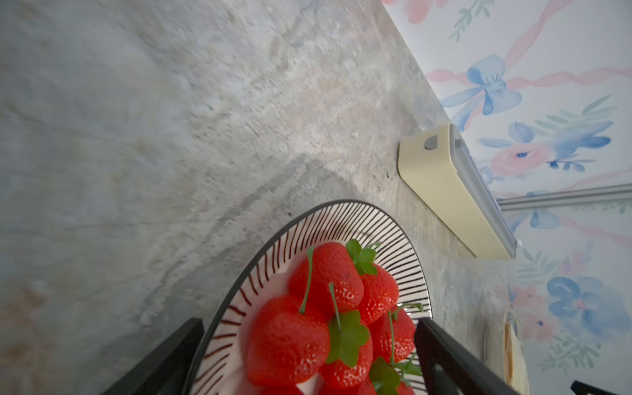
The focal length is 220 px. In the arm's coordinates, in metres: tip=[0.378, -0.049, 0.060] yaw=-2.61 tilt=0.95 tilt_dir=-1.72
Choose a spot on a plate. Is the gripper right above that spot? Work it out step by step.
Plate: at (352, 218)
Spot straight below the gripper: (259, 306)
Error right in the picture ≈ 0.055 m
Error up in the picture ≈ 0.051 m
Picture right, in the arm's axes = (cos(yaw), sin(yaw)) = (cos(-2.61), sin(-2.61)) = (-0.862, -0.507)
Picture up, in the arm's axes = (-sin(yaw), cos(yaw)) = (0.507, -0.862)
Move = error right × picture right + error up × picture up = 0.055 × (-0.862, -0.507) + 0.051 × (0.507, -0.862) = (-0.022, -0.072) m
Target = tip + move = (0.378, -0.049) + (-0.022, -0.072) = (0.356, -0.121) m
Length of the move = √((-0.022)² + (-0.072)²) = 0.075 m
Lined up (within 0.02 m)? 0.075 ≥ 0.02, so no
